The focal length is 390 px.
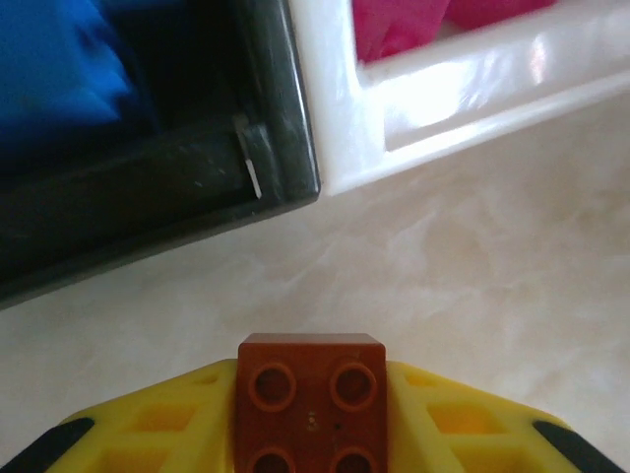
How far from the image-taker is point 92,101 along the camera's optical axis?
0.076 meters

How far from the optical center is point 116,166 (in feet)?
0.267

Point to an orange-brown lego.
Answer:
[312,389]

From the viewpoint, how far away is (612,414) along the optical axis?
0.123 m

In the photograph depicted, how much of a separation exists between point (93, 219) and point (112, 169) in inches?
0.50

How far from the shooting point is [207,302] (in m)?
0.121

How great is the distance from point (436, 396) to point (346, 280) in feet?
0.184

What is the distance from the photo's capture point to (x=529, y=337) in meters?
0.125

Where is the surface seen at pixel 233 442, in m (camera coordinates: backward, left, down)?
(-0.081, 0.016, 0.043)

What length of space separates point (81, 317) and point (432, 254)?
11.3 cm

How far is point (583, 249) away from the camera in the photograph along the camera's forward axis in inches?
5.13

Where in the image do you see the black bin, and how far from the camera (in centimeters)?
[149, 202], 8.7 centimeters

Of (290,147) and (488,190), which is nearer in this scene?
(290,147)

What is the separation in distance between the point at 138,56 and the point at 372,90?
0.193 ft

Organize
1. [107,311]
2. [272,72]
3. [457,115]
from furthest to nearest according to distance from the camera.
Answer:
[107,311] > [457,115] > [272,72]

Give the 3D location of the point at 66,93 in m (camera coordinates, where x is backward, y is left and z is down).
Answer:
(-0.072, 0.045, -0.027)

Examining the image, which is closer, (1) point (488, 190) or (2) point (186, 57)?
(2) point (186, 57)

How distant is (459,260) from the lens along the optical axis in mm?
128

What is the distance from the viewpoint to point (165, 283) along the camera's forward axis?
122 mm
